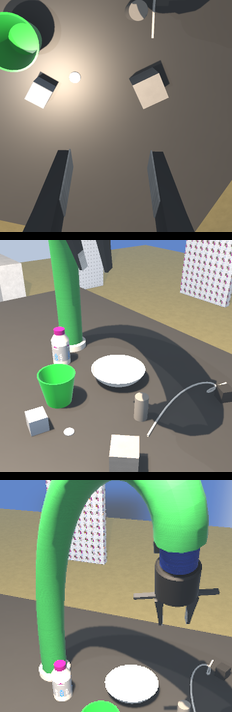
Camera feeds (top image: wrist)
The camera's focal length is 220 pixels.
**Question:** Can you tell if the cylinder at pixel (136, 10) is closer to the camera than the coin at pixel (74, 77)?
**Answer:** yes

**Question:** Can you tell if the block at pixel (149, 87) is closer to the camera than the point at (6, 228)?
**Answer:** yes

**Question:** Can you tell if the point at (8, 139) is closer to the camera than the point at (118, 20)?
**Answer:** no

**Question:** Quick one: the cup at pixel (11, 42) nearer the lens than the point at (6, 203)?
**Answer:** yes

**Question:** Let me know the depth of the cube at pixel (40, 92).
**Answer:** 403 mm

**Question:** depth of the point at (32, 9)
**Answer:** 383 mm

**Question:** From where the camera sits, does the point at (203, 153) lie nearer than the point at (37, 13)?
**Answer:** no

